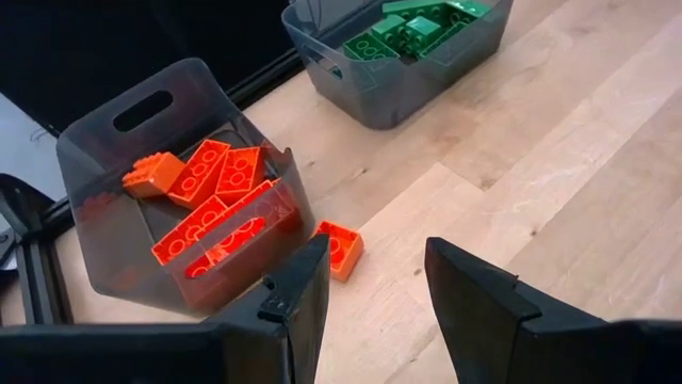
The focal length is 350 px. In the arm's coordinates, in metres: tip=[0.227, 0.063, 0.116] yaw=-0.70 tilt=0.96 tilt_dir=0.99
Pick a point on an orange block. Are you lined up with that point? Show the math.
Orange block: at (150, 179)
Spot straight below the gripper: (396, 343)
Gap right in the image ≈ -0.191 m
Gap up in the image ≈ 0.126 m
Image right, in the arm's axes = (cos(yaw), sin(yaw)) = (cos(-0.70), sin(-0.70)) = (0.765, -0.644)
Image up, in the arm's axes = (-sin(yaw), cos(yaw)) = (0.644, 0.765)
Move = gap right · image right + gap up · image up = -0.191 · (0.765, -0.644) + 0.126 · (0.644, 0.765) = (-0.065, 0.219) m
Target = tip + move = (0.227, 0.063) + (-0.065, 0.219) = (0.162, 0.282) m
Length of the move = √((-0.065)² + 0.219²) = 0.228 m
Lined up (within 0.02 m)? 0.228 ≥ 0.02, so no
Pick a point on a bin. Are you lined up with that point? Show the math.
Bin: at (176, 111)
Spot straight below the gripper: (396, 343)
Gap right in the image ≈ -0.192 m
Gap up in the image ≈ 0.207 m
Image right, in the arm's axes = (cos(yaw), sin(yaw)) = (cos(-0.70), sin(-0.70)) = (0.765, -0.644)
Image up, in the arm's axes = (-sin(yaw), cos(yaw)) = (0.644, 0.765)
Move = gap right · image right + gap up · image up = -0.192 · (0.765, -0.644) + 0.207 · (0.644, 0.765) = (-0.014, 0.282) m
Target = tip + move = (0.227, 0.063) + (-0.014, 0.282) = (0.213, 0.345) m
Length of the move = √((-0.014)² + 0.282²) = 0.282 m
Lined up (within 0.02 m)? 0.282 ≥ 0.02, so no
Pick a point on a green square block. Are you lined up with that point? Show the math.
Green square block: at (363, 48)
Spot straight below the gripper: (396, 343)
Gap right in the image ≈ -0.008 m
Gap up in the image ≈ 0.270 m
Image right, in the arm's axes = (cos(yaw), sin(yaw)) = (cos(-0.70), sin(-0.70)) = (0.765, -0.644)
Image up, in the arm's axes = (-sin(yaw), cos(yaw)) = (0.644, 0.765)
Move = gap right · image right + gap up · image up = -0.008 · (0.765, -0.644) + 0.270 · (0.644, 0.765) = (0.168, 0.212) m
Target = tip + move = (0.227, 0.063) + (0.168, 0.212) = (0.395, 0.275) m
Length of the move = √(0.168² + 0.212²) = 0.270 m
Lined up (within 0.02 m)? 0.270 ≥ 0.02, so no
